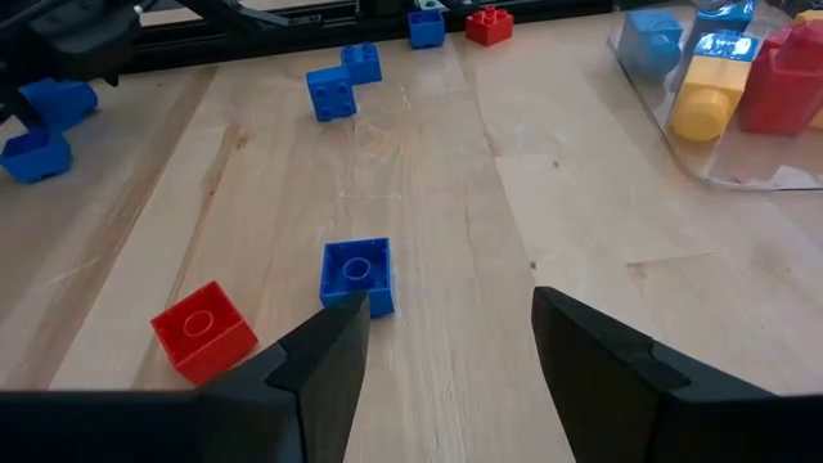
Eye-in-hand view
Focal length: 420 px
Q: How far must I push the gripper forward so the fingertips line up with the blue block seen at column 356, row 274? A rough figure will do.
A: The blue block seen at column 356, row 274: 9 centimeters.
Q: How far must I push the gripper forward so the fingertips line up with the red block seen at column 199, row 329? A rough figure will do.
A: The red block seen at column 199, row 329: 6 centimeters.
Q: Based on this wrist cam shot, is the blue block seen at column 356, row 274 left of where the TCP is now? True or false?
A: True.
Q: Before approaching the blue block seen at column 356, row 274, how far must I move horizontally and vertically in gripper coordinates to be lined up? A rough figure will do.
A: Go 4 centimeters left and 3 centimeters down.
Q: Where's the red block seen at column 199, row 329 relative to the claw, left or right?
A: Left, judging by the image.
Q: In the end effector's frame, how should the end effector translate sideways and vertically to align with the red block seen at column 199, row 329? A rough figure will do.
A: Shift 11 centimeters left and 5 centimeters down.
